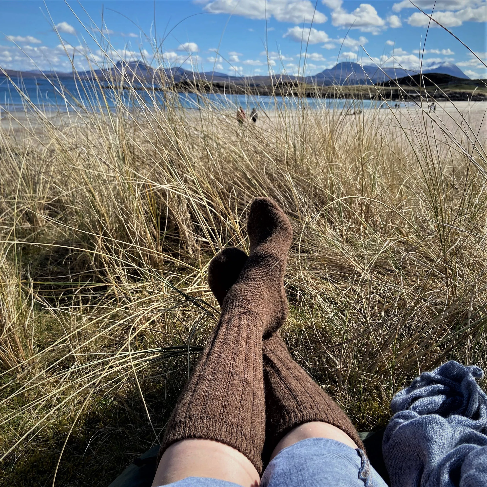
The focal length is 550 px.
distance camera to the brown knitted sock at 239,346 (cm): 83.6
